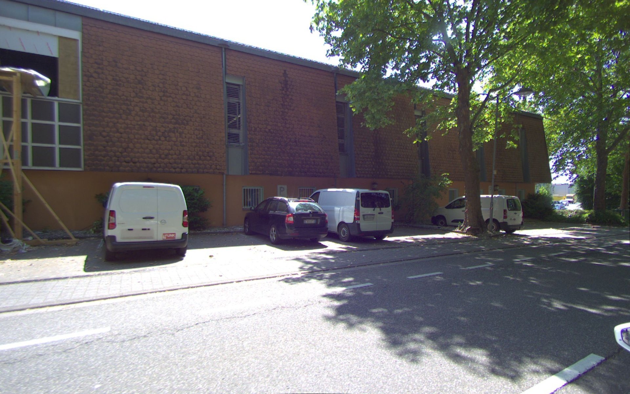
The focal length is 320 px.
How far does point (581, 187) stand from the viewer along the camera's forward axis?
39.1 meters

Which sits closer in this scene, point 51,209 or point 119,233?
point 119,233

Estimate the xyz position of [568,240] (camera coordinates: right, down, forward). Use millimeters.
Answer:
(9761, 1529, 12558)

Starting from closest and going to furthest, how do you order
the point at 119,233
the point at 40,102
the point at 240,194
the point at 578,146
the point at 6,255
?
the point at 119,233, the point at 6,255, the point at 40,102, the point at 240,194, the point at 578,146

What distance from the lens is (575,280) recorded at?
6216 millimetres

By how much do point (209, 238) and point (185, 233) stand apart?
136 inches

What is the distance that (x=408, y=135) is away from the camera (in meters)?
18.8

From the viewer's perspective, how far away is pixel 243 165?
13.9 m

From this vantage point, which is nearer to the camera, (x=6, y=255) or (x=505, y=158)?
(x=6, y=255)

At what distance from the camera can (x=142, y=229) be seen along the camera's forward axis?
24.4 ft

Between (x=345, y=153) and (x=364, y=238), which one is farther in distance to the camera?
(x=345, y=153)

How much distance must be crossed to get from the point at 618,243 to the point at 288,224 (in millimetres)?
12036

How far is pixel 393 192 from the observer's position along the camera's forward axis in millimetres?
19216

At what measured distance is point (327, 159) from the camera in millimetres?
15692

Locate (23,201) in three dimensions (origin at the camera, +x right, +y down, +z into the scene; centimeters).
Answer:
(-962, 5, 1058)

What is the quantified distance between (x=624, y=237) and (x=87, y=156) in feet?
69.3

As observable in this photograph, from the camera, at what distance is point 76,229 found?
37.0 feet

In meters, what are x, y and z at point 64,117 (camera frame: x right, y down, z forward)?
(-8.53, -2.66, 10.88)

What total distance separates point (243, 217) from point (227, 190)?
4.46ft

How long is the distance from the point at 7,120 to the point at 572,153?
4031 centimetres

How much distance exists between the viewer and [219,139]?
515 inches

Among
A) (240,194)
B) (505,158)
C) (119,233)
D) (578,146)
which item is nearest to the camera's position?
(119,233)

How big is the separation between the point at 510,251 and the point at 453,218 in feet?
22.8
